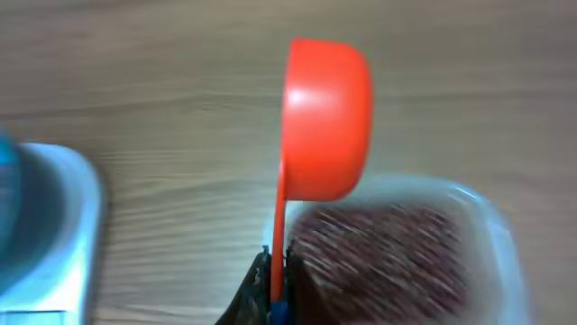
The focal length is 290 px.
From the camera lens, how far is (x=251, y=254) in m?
0.276

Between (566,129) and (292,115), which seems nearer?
(292,115)

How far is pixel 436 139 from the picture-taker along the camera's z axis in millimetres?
288

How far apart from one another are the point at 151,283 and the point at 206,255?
0.058 m

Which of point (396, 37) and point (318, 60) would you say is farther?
point (396, 37)

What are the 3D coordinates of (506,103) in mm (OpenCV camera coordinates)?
(221, -58, 291)

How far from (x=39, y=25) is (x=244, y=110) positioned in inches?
13.26

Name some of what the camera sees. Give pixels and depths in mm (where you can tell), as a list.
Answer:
- red scoop (326,118): 91 mm
- clear container (491,227)

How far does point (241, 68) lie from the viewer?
1.121 feet

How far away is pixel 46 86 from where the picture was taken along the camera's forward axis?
370 mm

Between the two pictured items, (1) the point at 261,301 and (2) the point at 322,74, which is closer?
(1) the point at 261,301

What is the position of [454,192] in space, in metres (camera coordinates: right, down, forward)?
(0.139, 0.026, 0.239)

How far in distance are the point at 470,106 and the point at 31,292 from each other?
45.7 centimetres

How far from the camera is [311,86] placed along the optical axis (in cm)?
9.2

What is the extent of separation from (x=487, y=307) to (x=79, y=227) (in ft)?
1.133

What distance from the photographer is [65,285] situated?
0.871 feet

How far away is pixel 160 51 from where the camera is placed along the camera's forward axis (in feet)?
1.195

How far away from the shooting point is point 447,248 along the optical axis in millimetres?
227
